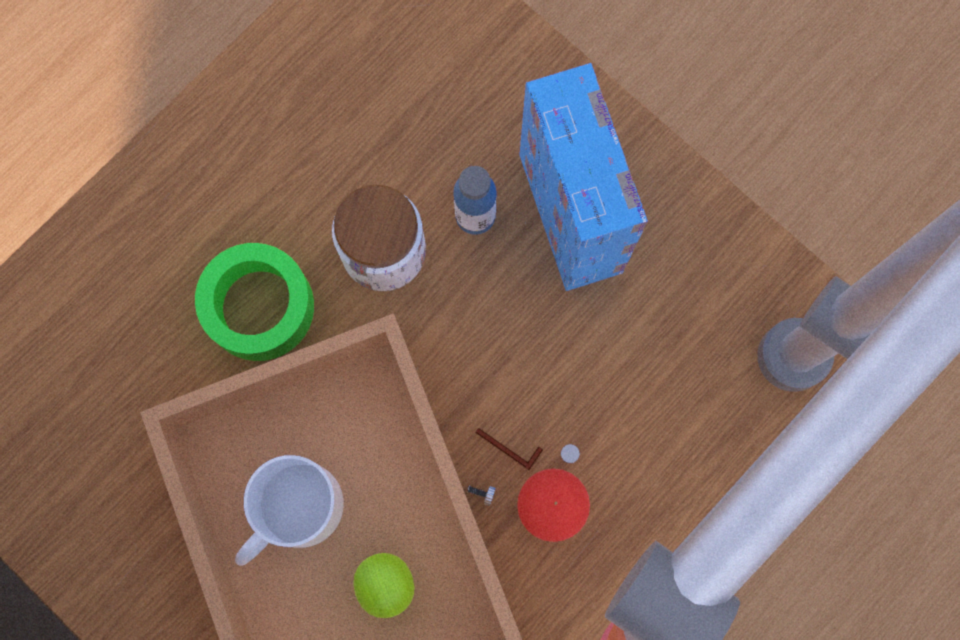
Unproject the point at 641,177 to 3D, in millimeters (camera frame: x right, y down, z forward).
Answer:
(170, -150, 1329)

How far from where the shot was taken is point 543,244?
1.31m

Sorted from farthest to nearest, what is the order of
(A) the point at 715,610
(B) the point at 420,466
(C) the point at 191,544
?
1. (B) the point at 420,466
2. (C) the point at 191,544
3. (A) the point at 715,610

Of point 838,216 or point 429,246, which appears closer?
point 429,246

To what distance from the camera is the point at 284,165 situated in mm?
1332

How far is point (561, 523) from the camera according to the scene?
1.20 metres

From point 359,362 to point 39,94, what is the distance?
1351 millimetres

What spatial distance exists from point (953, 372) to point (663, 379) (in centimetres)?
116.1

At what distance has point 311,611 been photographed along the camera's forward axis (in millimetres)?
1242

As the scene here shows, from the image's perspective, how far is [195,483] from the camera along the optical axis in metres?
1.26

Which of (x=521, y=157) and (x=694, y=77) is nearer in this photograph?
(x=521, y=157)

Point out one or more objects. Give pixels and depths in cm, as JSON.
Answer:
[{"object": "mug", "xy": [290, 505], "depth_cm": 125.8}, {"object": "bolt", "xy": [483, 494], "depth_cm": 125.5}]

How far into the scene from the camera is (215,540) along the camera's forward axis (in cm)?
125.1

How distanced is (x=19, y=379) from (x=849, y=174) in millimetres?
1575

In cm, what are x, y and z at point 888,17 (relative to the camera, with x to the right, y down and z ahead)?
(76.9, -56.9, 237.4)

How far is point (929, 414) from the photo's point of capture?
7.322ft

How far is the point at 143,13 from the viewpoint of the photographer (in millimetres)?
2379

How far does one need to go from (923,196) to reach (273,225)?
1.43m
